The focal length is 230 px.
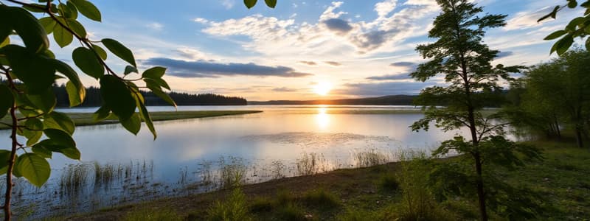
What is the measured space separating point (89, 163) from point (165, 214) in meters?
11.9

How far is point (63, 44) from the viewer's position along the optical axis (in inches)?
30.6

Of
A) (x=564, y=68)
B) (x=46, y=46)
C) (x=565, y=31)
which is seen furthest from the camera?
(x=564, y=68)

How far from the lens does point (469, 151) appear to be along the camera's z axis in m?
3.69

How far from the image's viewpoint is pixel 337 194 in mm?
8094

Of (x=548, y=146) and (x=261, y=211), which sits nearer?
(x=261, y=211)

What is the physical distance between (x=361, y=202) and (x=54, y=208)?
32.7 feet

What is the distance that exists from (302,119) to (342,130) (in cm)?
1629

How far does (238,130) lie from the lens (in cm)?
2741

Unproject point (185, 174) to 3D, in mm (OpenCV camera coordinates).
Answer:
(-5427, 3161, 11609)

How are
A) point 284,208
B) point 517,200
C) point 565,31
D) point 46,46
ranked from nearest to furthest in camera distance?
point 46,46, point 565,31, point 517,200, point 284,208

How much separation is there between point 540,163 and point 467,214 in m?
8.94

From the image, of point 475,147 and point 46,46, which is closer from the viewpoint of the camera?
point 46,46

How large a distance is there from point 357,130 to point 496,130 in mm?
25179

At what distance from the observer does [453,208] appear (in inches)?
237

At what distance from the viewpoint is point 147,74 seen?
64cm

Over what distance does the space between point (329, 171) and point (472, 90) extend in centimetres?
913

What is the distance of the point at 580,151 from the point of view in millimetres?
13828

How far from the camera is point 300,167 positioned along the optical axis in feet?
43.1

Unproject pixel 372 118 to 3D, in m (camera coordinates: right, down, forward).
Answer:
(14.99, 1.65, 45.56)

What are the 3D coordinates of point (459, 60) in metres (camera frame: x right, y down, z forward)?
(2.84, -0.86, 4.04)

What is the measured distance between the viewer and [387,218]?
5.16 metres

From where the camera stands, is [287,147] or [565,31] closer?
[565,31]
